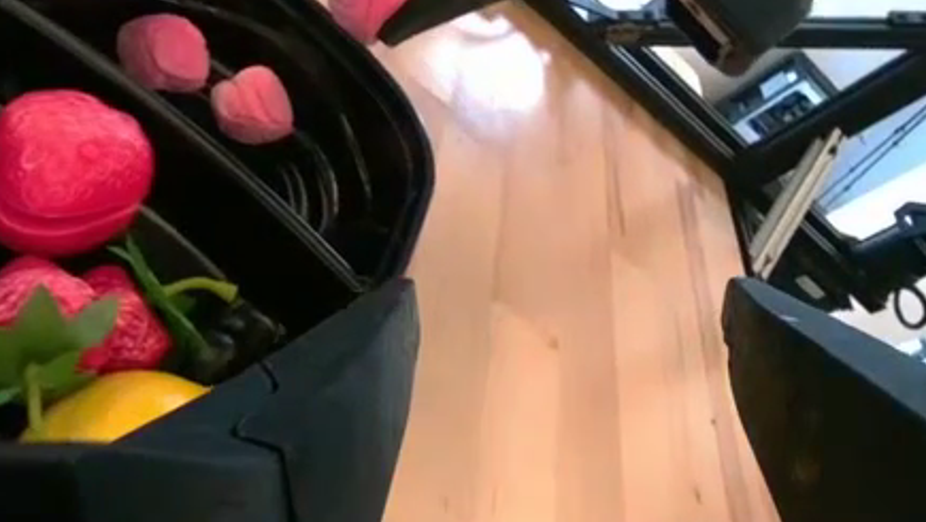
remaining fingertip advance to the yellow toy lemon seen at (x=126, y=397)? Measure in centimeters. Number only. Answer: 3.7
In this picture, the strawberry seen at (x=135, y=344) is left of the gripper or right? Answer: left
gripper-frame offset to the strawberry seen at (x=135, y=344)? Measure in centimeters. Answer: 10.2 to the left, 4.3 down, 5.5 forward
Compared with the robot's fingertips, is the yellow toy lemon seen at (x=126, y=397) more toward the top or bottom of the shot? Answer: bottom
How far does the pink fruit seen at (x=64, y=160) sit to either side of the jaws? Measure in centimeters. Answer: 12.2 to the left
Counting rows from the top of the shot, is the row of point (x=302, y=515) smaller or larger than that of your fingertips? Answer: larger
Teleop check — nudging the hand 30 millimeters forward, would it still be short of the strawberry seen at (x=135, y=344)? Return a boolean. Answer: true
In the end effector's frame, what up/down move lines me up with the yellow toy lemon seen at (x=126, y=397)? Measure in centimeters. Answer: 4.5 down
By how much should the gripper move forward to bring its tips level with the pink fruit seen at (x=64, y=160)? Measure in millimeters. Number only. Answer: 75
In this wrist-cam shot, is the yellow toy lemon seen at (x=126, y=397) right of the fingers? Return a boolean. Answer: false
